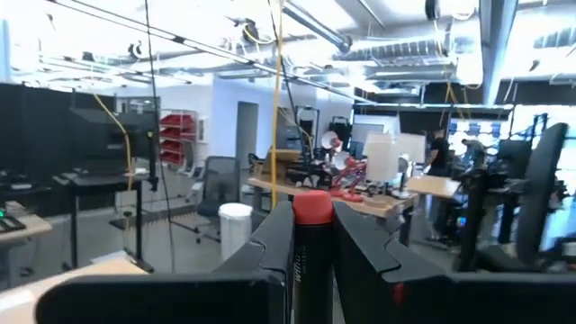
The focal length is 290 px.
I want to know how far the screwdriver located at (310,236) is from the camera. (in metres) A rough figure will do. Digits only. 0.1
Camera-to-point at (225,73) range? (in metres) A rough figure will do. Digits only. 5.3
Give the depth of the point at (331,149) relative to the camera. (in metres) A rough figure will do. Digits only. 2.0
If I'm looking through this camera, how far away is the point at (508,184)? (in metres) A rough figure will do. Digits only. 0.9
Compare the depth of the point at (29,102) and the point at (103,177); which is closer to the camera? point at (103,177)
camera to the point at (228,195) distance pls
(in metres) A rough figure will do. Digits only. 3.5
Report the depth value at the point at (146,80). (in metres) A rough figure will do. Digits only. 4.9
